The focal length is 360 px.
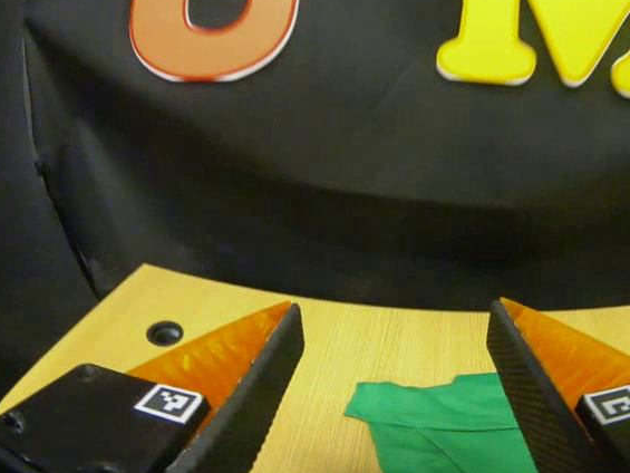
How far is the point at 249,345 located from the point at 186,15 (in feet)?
1.352

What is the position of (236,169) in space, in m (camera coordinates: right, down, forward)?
(-0.097, -0.089, 0.420)

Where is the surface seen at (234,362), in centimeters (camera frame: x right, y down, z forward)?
(-2.8, 4.6, 10.8)

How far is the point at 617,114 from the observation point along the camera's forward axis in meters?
0.255

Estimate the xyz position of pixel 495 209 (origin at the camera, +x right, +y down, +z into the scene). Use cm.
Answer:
(20.0, -3.0, 36.0)

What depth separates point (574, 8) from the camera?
0.663ft

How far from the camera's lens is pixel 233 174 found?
16.79 inches

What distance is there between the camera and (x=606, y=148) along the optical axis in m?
0.281

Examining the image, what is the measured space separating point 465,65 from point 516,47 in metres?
0.057

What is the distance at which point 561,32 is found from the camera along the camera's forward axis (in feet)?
0.737

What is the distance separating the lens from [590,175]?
0.996 ft

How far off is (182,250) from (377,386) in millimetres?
356

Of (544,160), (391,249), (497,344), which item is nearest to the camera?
(497,344)

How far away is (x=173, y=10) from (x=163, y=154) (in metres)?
0.210

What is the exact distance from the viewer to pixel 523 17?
231 mm

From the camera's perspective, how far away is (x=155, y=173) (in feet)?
1.521

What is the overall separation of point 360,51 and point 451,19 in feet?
0.322

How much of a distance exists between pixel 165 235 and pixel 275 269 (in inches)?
7.32

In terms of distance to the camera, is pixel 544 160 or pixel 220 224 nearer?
pixel 544 160

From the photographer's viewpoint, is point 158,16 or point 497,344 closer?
point 497,344

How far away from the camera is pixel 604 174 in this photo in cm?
29.7

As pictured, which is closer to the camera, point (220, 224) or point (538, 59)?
point (538, 59)

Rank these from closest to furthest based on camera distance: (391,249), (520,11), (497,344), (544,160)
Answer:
(497,344) < (520,11) < (544,160) < (391,249)
